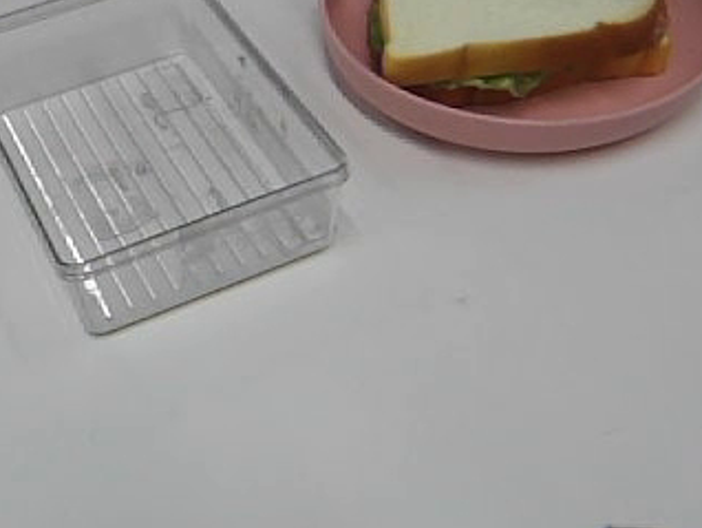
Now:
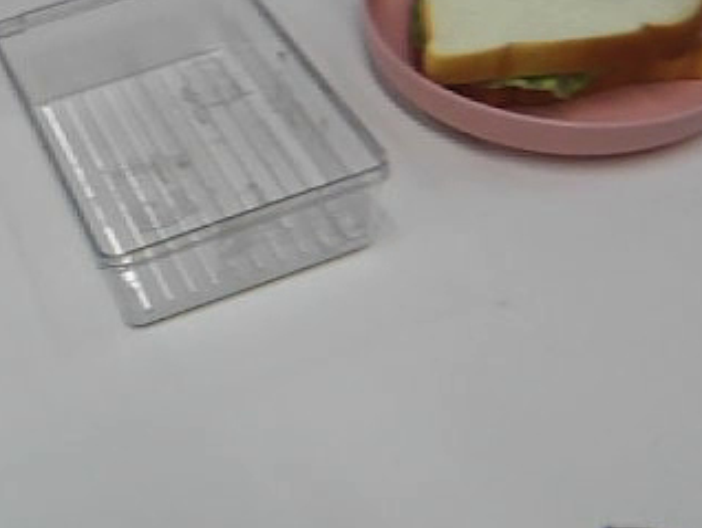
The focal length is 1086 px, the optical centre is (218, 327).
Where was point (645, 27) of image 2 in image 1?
[599, 26]
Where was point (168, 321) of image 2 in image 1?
[130, 328]
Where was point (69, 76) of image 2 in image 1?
[28, 84]
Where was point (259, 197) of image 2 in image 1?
[219, 202]
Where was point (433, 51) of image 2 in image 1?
[392, 53]
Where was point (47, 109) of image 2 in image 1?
[5, 118]
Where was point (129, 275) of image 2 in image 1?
[90, 283]
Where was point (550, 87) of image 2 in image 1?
[506, 86]
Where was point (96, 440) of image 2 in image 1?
[60, 448]
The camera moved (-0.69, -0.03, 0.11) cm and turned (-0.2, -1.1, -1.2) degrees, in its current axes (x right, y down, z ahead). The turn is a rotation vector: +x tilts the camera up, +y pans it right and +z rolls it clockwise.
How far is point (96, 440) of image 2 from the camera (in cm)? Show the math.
In image 1: (60, 448)
Lens distortion: small
Corrected for the turn = (60, 448) rotated by (0.2, 1.1, 1.2) degrees = (79, 441)
Parallax in x = 79 − 96 = -17 px
Pixels from centre = 79 − 218 = -139 px
Depth = (focal length × move right − pixels from centre × move ahead) ÷ parallax = (1086 × (-0.69) − (-139) × 0.11) ÷ (-17) = (-749.34 − (-15.29)) ÷ (-17) = -734.05 ÷ (-17) = 43.2 cm
